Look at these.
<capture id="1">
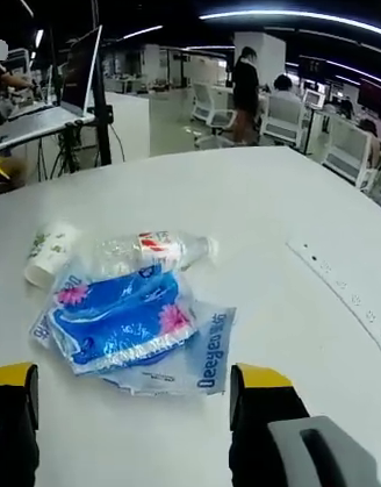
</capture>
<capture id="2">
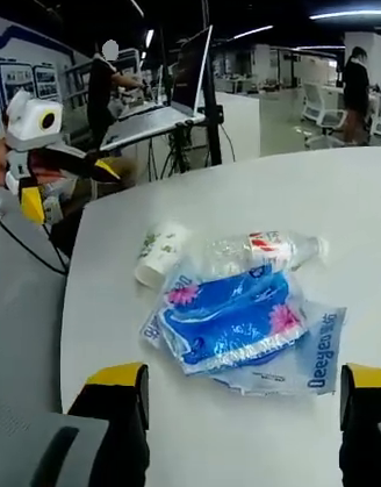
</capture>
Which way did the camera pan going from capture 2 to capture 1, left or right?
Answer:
right
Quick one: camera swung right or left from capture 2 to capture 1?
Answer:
right
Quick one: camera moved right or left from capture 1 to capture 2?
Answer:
left
